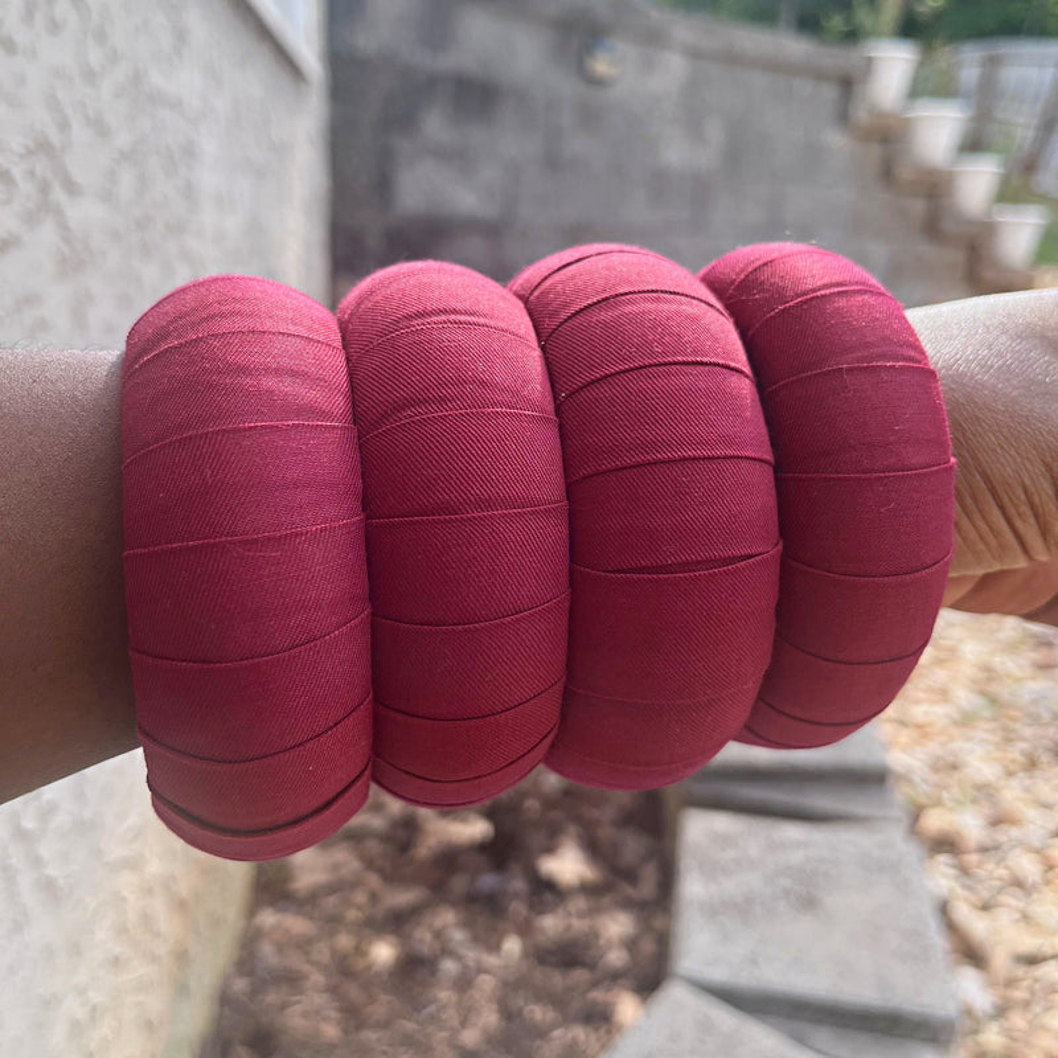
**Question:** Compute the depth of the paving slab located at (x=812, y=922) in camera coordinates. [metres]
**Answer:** 1.055

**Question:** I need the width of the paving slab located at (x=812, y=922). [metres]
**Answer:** 0.165

